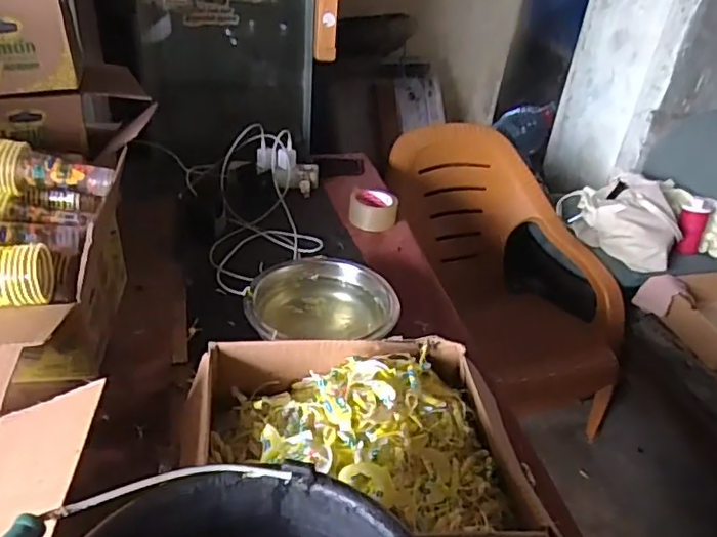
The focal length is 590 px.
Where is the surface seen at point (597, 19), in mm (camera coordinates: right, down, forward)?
(934, -970, 2322)

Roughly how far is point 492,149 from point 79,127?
107.3 centimetres

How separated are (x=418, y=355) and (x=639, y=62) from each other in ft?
6.13

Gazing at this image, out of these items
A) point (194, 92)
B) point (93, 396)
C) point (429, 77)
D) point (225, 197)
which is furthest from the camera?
point (429, 77)

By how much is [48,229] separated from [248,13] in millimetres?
1538

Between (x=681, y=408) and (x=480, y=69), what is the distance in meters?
1.35

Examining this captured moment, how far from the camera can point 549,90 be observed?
8.765 feet

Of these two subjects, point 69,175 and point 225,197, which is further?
point 225,197

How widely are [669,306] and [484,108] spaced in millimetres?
1105

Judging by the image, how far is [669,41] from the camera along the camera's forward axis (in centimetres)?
205.3

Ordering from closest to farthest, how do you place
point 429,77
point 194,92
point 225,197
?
point 225,197
point 194,92
point 429,77

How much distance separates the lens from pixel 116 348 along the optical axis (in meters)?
0.86

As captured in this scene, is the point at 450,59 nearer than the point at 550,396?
No

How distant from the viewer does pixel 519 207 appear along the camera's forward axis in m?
1.69

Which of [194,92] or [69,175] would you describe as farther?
[194,92]

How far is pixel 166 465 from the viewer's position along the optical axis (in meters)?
0.70

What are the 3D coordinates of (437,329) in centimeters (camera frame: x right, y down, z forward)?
(12.8, 9.8, 95.9)

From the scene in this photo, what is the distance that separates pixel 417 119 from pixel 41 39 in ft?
4.38

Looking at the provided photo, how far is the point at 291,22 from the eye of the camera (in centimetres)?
206.4

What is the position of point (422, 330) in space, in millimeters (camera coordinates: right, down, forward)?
(104, 100, 963)

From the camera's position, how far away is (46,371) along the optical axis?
0.79 metres

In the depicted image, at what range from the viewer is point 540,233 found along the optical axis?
5.605 feet

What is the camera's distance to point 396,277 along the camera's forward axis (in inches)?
41.35
